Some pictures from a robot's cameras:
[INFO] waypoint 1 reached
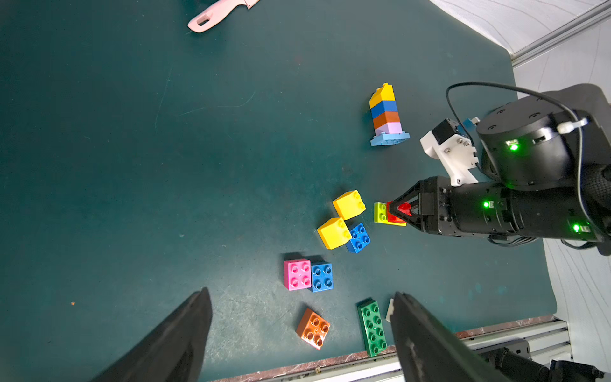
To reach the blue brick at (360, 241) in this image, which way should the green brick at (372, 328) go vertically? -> up
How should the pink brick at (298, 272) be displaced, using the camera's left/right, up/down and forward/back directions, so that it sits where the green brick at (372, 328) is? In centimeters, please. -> right 10.8 cm, down 9.1 cm, forward 3.7 cm
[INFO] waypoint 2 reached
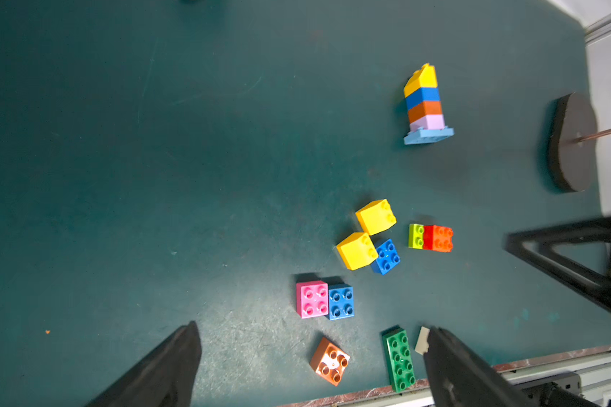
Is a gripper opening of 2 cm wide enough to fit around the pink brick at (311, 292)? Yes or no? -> no
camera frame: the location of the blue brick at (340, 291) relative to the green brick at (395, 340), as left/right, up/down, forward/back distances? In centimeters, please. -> left 7.2 cm, up 6.7 cm, back 2.8 cm
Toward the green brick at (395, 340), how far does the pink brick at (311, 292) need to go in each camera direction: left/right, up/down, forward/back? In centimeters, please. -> right 10.4 cm, down 7.0 cm, forward 4.3 cm
